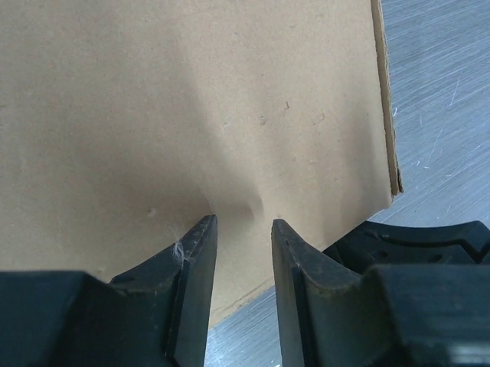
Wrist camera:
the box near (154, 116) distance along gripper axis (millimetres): 19
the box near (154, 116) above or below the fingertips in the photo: above
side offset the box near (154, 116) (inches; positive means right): -1.4
